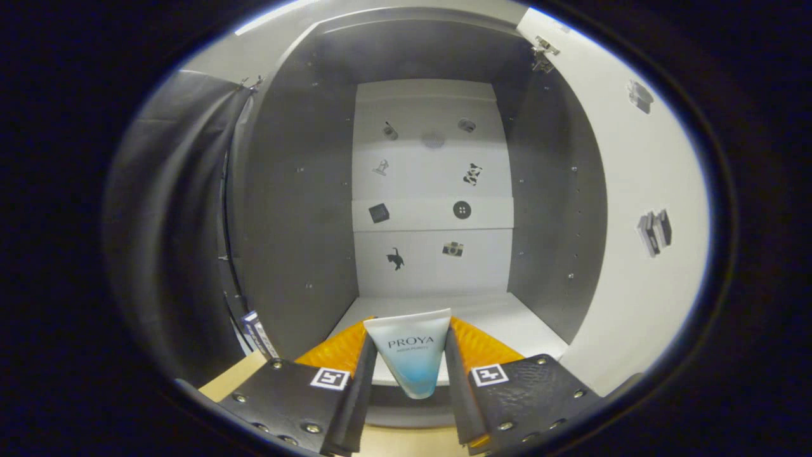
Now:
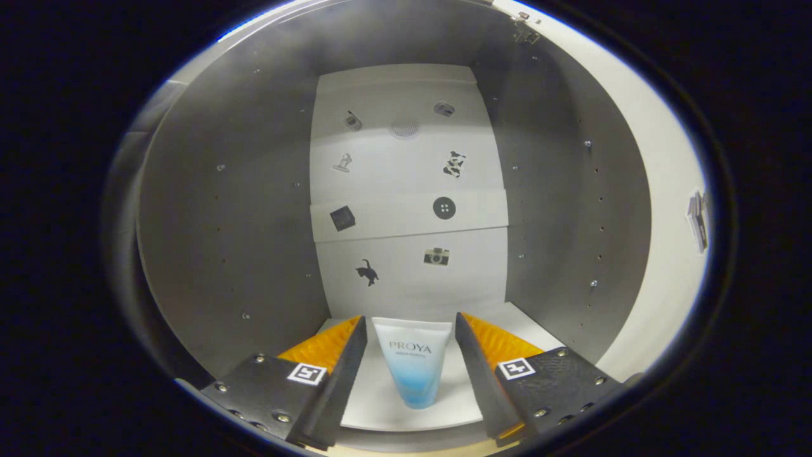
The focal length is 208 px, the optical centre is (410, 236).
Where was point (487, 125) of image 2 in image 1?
[502, 141]
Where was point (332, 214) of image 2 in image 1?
[370, 209]
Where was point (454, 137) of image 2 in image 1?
[474, 151]
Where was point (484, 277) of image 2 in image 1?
[490, 269]
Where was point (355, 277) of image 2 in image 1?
[385, 262]
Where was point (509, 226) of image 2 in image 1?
[513, 228]
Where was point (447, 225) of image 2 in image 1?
[463, 224]
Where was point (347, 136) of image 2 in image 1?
[384, 144]
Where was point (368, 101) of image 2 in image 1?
[402, 113]
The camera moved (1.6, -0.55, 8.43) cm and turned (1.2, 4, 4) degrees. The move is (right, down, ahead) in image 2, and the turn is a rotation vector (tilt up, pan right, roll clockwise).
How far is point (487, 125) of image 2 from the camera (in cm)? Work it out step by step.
Same point in image 1: (502, 141)
Lens distortion: too large to triangulate
Estimated depth ~ 34.8 cm
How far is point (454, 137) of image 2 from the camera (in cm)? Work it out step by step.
Same point in image 1: (474, 151)
Lens distortion: too large to triangulate
Estimated depth ~ 34.8 cm
